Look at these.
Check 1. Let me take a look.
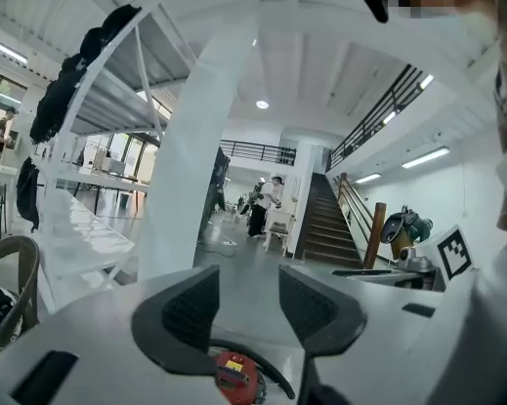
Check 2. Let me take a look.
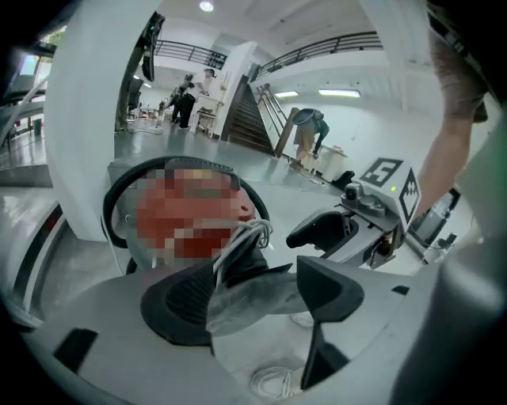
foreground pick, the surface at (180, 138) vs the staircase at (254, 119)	the surface at (180, 138)
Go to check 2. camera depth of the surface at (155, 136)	1.00 meters
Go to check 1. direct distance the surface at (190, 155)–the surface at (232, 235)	2.60 meters
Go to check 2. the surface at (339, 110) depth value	2.41 meters
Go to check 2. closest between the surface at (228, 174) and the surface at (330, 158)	the surface at (228, 174)
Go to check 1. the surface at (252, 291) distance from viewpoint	1.22 meters
